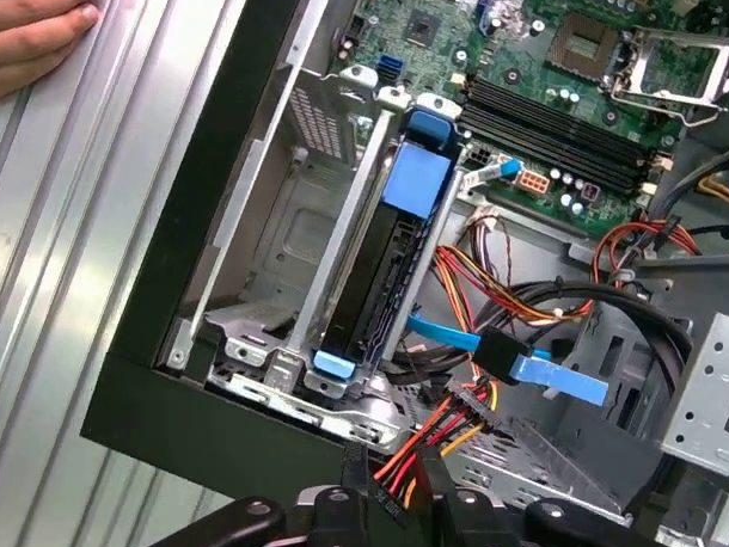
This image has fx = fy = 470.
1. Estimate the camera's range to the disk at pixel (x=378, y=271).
The camera is 7.8 inches from the disk at pixel (x=378, y=271).
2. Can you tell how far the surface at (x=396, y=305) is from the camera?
That's 7.9 inches.
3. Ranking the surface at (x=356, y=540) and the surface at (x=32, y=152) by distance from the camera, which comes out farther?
The surface at (x=32, y=152) lies farther out.
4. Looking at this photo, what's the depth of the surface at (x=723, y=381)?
Roughly 7.4 inches.
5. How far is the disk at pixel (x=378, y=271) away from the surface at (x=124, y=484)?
Straight line: 11.5 inches.
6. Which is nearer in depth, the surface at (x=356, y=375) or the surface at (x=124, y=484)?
That's the surface at (x=356, y=375).
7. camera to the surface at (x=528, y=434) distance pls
12.1 inches, roughly.
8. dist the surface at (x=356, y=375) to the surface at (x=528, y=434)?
6.6 inches or so.
